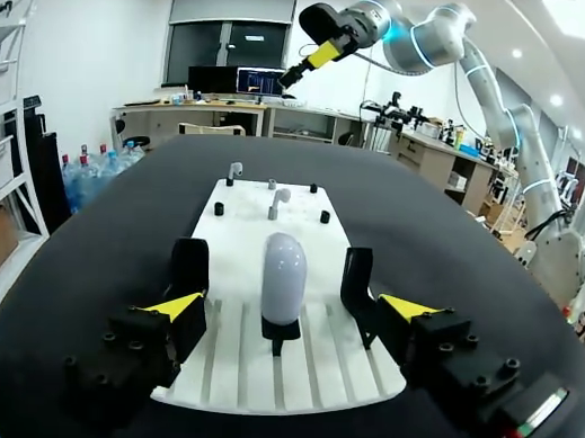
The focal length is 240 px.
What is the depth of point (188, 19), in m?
2.01
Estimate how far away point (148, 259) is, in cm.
18.6
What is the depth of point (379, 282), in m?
0.20
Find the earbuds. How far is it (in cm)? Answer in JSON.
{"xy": [278, 196], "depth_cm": 25.7}
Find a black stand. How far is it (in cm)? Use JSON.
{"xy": [276, 332], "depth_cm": 11.5}
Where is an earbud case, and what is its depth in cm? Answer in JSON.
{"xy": [284, 271], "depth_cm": 11.7}
